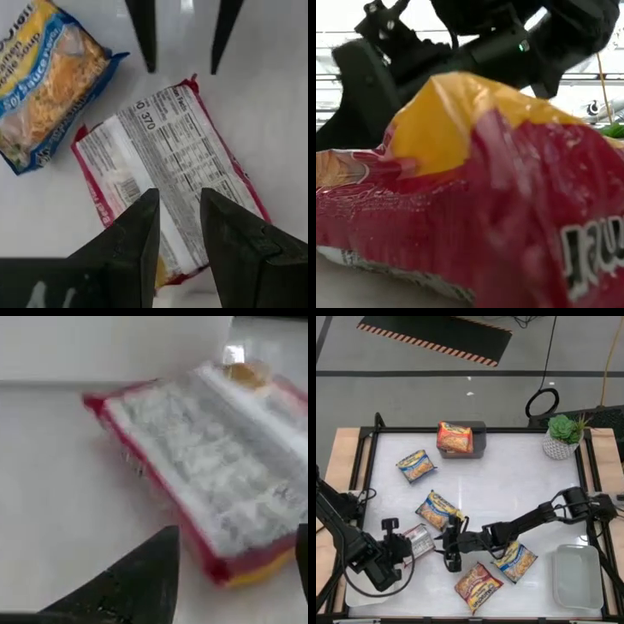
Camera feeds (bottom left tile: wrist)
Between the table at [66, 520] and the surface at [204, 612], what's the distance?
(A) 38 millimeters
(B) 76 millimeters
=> (B)
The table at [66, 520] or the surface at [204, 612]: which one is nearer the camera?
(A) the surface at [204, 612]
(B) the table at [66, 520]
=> (A)
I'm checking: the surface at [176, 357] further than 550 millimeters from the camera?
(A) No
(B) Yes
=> (A)
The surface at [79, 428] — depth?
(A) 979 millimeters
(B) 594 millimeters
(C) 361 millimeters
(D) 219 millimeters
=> (D)
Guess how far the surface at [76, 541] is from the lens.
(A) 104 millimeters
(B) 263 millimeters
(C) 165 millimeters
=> (C)
